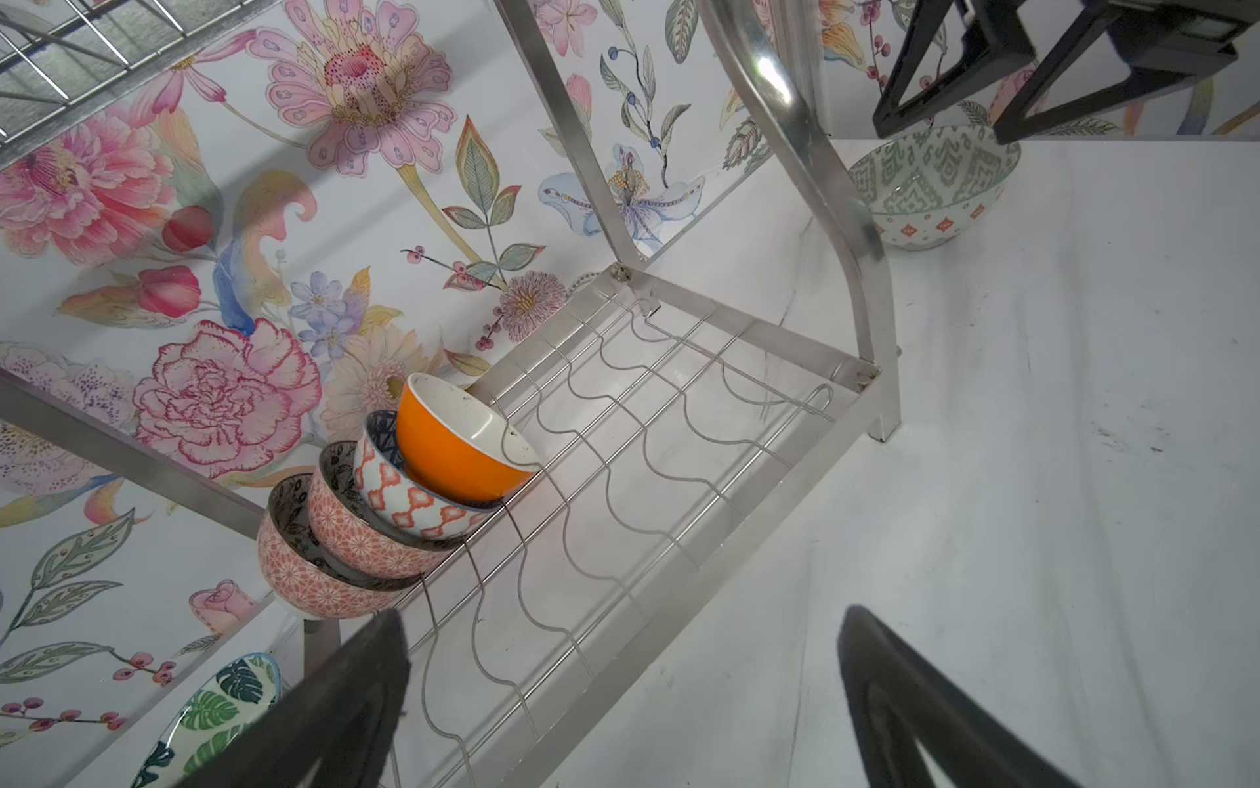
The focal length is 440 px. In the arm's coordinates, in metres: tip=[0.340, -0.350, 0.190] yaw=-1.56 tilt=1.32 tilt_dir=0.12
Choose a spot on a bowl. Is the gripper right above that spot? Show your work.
Bowl: pixel (470, 458)
Going straight down, the gripper lands at: (777, 775)
Offset right in the image ≈ -0.140 m
Offset up in the image ≈ 0.146 m
Image right, in the arm's axes = (cos(yaw), sin(yaw)) = (cos(-1.56), sin(-1.56)) = (0.011, -1.000)
Image up, in the arm's axes = (-sin(yaw), cos(yaw)) = (1.000, 0.011)
Move = offset right * image right + offset up * image up = -0.140 * (0.011, -1.000) + 0.146 * (1.000, 0.011) = (0.144, 0.142) m
New position = tip + move = (0.340, -0.350) + (0.144, 0.142) = (0.484, -0.208) m
Distance to move = sqrt(0.144^2 + 0.142^2) = 0.202 m
Lined up (within 0.02 m)? 0.202 >= 0.02, so no
